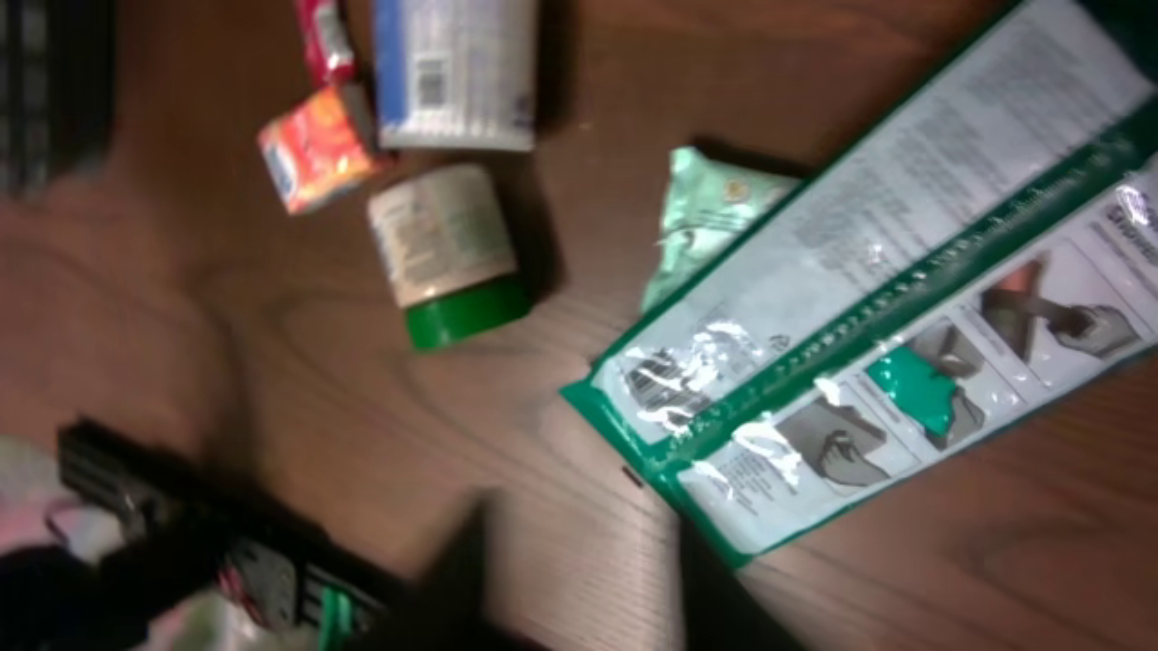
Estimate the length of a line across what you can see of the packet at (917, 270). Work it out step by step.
Actual size ≈ 12.8 cm
Edges: (831, 168), (1035, 410)
Size in the image = sqrt((1035 - 831)^2 + (410 - 168)^2) = 317 px
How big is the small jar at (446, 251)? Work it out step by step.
Actual size ≈ 8.0 cm
Edges: (421, 175), (474, 333)
Size in the image = sqrt((474 - 421)^2 + (333 - 175)^2) = 167 px
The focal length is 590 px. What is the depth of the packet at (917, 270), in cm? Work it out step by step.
Distance = focal length * actual size / size in the image = 590 * 12.8 / 317 = 23.8 cm
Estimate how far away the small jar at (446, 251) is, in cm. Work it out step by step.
Distance = focal length * actual size / size in the image = 590 * 8.0 / 167 = 28.3 cm
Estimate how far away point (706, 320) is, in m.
0.270
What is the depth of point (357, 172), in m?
0.342
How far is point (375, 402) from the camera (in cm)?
40.2
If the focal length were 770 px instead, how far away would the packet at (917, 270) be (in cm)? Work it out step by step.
Distance = focal length * actual size / size in the image = 770 * 12.8 / 317 = 31.1 cm
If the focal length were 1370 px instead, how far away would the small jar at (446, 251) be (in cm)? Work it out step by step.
Distance = focal length * actual size / size in the image = 1370 * 8.0 / 167 = 65.6 cm
